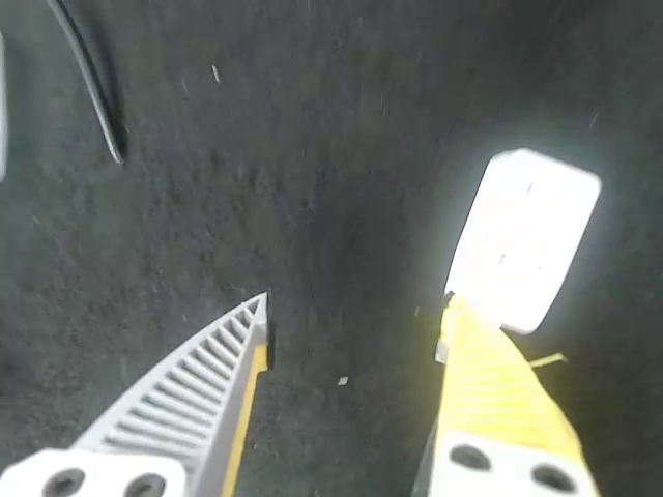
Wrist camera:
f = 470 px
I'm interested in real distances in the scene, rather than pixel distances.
A straight line from pixel (153, 353) to pixel (127, 38) would be 10.3 cm long.
Relative to the camera, the white outlet socket located at (522, 237) sits at a depth of 14.1 cm.
The photo places pixel (296, 264) at a depth of 15.8 cm.
The real-world distance between the white outlet socket located at (522, 237) and pixel (311, 476) is approximately 10.5 cm.
